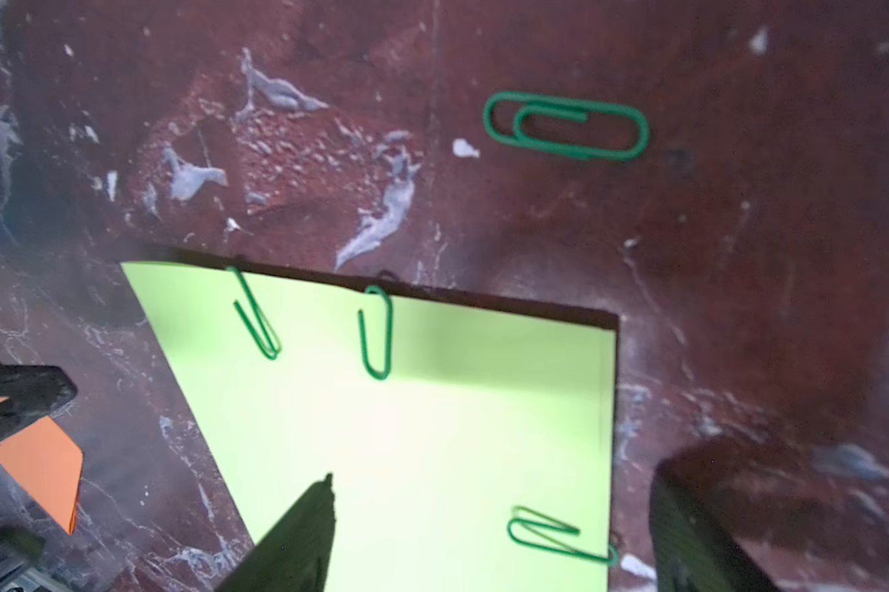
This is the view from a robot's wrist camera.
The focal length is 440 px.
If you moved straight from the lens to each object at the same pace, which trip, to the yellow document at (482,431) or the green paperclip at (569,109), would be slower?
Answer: The yellow document
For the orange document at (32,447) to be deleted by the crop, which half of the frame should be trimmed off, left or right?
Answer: Left
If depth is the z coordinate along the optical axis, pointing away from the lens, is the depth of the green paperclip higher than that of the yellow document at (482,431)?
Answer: No
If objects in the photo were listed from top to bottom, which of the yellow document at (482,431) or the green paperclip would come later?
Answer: The yellow document
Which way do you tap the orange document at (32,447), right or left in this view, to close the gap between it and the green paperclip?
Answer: Right
